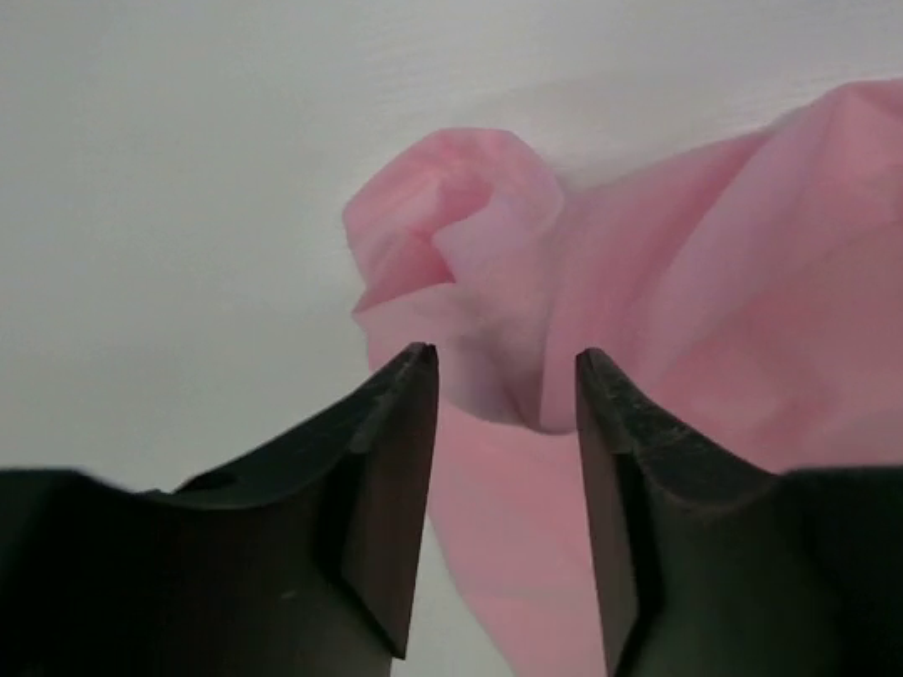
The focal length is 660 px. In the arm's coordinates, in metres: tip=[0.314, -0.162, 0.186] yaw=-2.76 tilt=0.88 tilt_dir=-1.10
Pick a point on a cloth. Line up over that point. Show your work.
Cloth: at (828, 287)
Spot straight below the gripper: (555, 317)
Offset right in the image ≈ 0.124 m
Offset up in the image ≈ 0.012 m
Image right, in the arm's axes = (cos(yaw), sin(yaw)) = (cos(-2.76), sin(-2.76)) = (-0.928, -0.372)
Image up, in the arm's axes = (-sin(yaw), cos(yaw)) = (0.372, -0.928)
Move = offset right * image right + offset up * image up = 0.124 * (-0.928, -0.372) + 0.012 * (0.372, -0.928) = (-0.111, -0.057) m
Target = tip + move = (0.314, -0.162) + (-0.111, -0.057) = (0.203, -0.219) m
Length of the move = sqrt((-0.111)^2 + (-0.057)^2) = 0.125 m
Lined up already (within 0.02 m)? 0.125 >= 0.02, so no
